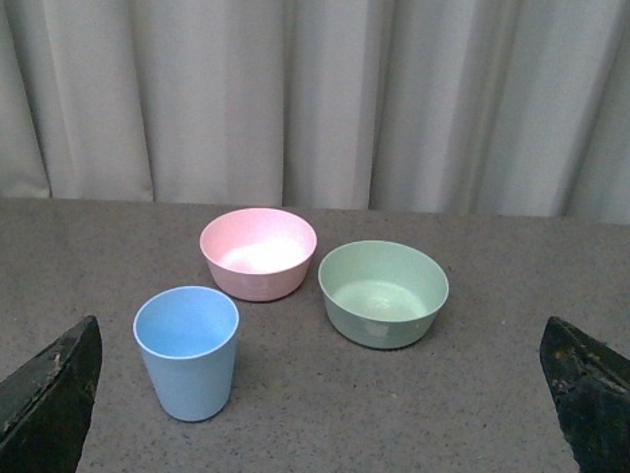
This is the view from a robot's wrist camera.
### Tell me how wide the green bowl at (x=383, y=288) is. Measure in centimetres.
11.6 centimetres

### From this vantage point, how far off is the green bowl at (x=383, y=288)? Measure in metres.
0.545 metres

